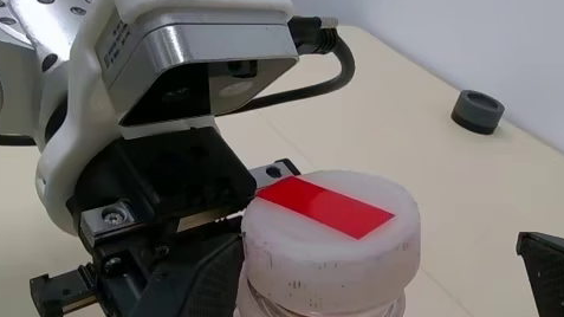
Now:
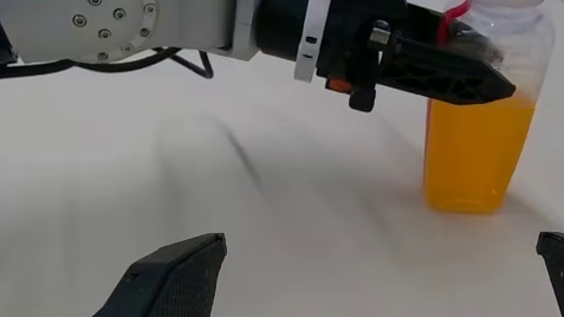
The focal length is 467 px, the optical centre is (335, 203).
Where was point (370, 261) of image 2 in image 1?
hidden
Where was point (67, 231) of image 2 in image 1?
out of view
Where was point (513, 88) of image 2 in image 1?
moved
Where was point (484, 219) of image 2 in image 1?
hidden
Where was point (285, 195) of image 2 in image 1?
hidden
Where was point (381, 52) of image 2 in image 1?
moved
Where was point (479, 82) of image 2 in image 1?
moved
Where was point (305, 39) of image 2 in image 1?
moved
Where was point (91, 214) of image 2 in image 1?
out of view
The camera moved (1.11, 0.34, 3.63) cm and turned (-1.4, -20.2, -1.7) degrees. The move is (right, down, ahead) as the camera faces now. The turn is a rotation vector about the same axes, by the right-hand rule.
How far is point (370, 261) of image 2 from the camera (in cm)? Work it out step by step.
In image 1: hidden, so can't triangulate
Depth ~ 28.7 cm
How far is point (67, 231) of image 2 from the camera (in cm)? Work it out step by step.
In image 1: out of view, so can't triangulate
Depth ~ 29.0 cm
